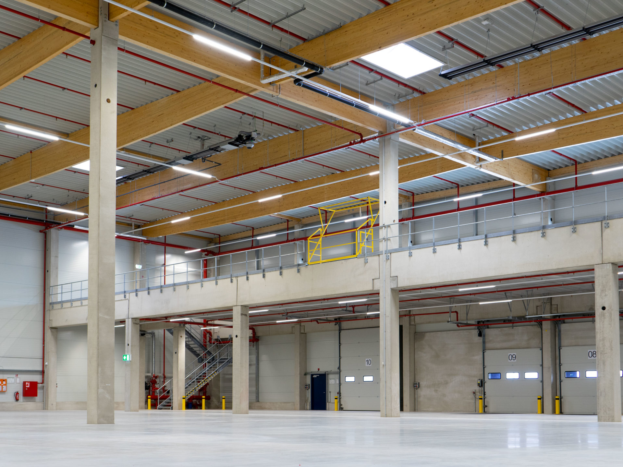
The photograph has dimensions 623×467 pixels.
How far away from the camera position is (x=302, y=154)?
3456 cm

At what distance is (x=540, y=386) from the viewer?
39.9m

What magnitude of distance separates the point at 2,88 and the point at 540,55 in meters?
20.3

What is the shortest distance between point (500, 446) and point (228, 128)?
82.5ft

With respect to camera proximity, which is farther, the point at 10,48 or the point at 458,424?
the point at 10,48

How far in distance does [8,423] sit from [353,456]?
1650 centimetres

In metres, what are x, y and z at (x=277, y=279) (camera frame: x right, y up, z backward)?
(-1.62, -2.15, -33.79)

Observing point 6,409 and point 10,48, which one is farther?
point 6,409

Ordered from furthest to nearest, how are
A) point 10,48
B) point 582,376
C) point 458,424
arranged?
point 582,376, point 10,48, point 458,424

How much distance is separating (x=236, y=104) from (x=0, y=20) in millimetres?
10108

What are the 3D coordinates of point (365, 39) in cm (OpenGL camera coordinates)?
(176, 635, -2353)

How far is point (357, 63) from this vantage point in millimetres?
27246

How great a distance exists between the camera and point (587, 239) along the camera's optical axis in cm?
2479

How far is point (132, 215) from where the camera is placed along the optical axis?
50.1m

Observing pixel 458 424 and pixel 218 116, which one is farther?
pixel 218 116

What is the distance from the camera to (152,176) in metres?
41.8

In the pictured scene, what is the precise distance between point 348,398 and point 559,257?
26.0 metres

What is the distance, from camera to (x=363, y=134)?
3368cm

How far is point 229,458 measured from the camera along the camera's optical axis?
30.4 ft

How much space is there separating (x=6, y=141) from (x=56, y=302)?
47.2 feet

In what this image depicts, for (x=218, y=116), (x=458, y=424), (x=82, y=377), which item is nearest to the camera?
(x=458, y=424)

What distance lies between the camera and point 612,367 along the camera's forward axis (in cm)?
2365

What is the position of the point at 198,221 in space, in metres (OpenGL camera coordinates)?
(-7.97, 0.88, -50.40)
